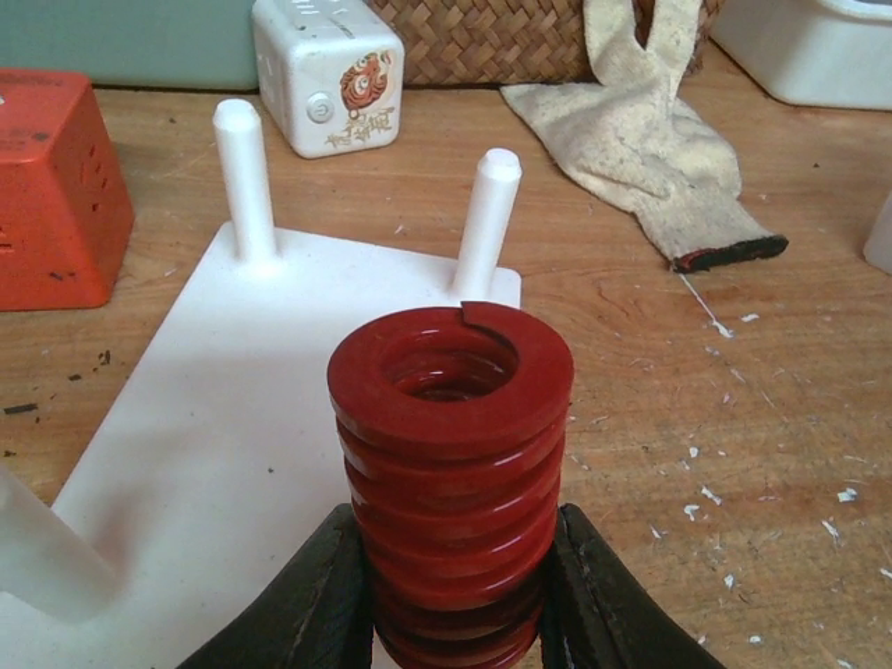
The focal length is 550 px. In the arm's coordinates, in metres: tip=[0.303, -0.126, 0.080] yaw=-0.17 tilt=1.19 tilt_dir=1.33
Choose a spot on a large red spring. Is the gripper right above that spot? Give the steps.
Large red spring: pixel (468, 598)
Where the gripper would land: (459, 532)
Gap right in the image ≈ -0.001 m
Gap up in the image ≈ -0.016 m
Image right, in the arm's axes = (cos(yaw), sin(yaw)) = (cos(-0.17), sin(-0.17)) = (0.986, -0.169)
Image up, in the arm's axes = (-sin(yaw), cos(yaw)) = (0.169, 0.986)
Move = gap right * image right + gap up * image up = -0.001 * (0.986, -0.169) + (-0.016) * (0.169, 0.986) = (-0.004, -0.016) m
Goal = tip + move = (0.303, -0.126) + (-0.004, -0.016) = (0.299, -0.142) m
Length of the move = sqrt((-0.004)^2 + (-0.016)^2) = 0.016 m
Lined up (within 0.02 m)? 0.016 < 0.02, so yes
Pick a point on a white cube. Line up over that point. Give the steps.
White cube: pixel (329, 59)
Where the gripper would land: (459, 532)
Gap right in the image ≈ -0.057 m
Gap up in the image ≈ 0.212 m
Image right, in the arm's axes = (cos(yaw), sin(yaw)) = (cos(-0.17), sin(-0.17)) = (0.986, -0.169)
Image up, in the arm's axes = (-sin(yaw), cos(yaw)) = (0.169, 0.986)
Move = gap right * image right + gap up * image up = -0.057 * (0.986, -0.169) + 0.212 * (0.169, 0.986) = (-0.020, 0.219) m
Goal = tip + move = (0.303, -0.126) + (-0.020, 0.219) = (0.283, 0.093) m
Length of the move = sqrt((-0.020)^2 + 0.219^2) = 0.220 m
Already lined up (within 0.02 m)? 0.220 >= 0.02, so no
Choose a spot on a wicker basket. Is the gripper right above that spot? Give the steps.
Wicker basket: pixel (460, 41)
Where the gripper would land: (459, 532)
Gap right in the image ≈ 0.005 m
Gap up in the image ≈ 0.298 m
Image right, in the arm's axes = (cos(yaw), sin(yaw)) = (cos(-0.17), sin(-0.17)) = (0.986, -0.169)
Image up, in the arm's axes = (-sin(yaw), cos(yaw)) = (0.169, 0.986)
Move = gap right * image right + gap up * image up = 0.005 * (0.986, -0.169) + 0.298 * (0.169, 0.986) = (0.055, 0.293) m
Goal = tip + move = (0.303, -0.126) + (0.055, 0.293) = (0.358, 0.167) m
Length of the move = sqrt(0.055^2 + 0.293^2) = 0.298 m
Lined up (within 0.02 m)? 0.298 >= 0.02, so no
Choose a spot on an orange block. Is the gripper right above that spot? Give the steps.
Orange block: pixel (66, 209)
Where the gripper would land: (459, 532)
Gap right in the image ≈ -0.120 m
Gap up in the image ≈ 0.102 m
Image right, in the arm's axes = (cos(yaw), sin(yaw)) = (cos(-0.17), sin(-0.17)) = (0.986, -0.169)
Image up, in the arm's axes = (-sin(yaw), cos(yaw)) = (0.169, 0.986)
Move = gap right * image right + gap up * image up = -0.120 * (0.986, -0.169) + 0.102 * (0.169, 0.986) = (-0.101, 0.121) m
Goal = tip + move = (0.303, -0.126) + (-0.101, 0.121) = (0.202, -0.005) m
Length of the move = sqrt((-0.101)^2 + 0.121^2) = 0.158 m
Lined up (within 0.02 m)? 0.158 >= 0.02, so no
